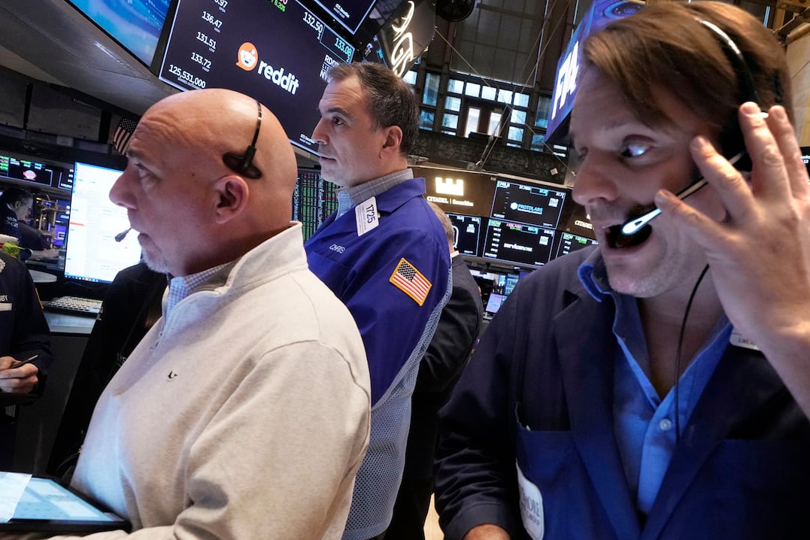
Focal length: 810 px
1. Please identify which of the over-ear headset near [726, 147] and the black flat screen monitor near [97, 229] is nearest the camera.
The over-ear headset
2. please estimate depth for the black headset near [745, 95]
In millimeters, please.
Roughly 616 millimeters
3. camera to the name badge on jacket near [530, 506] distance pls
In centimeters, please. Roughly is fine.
Roughly 71 centimeters
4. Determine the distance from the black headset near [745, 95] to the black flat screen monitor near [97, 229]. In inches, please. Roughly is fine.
Roughly 83 inches
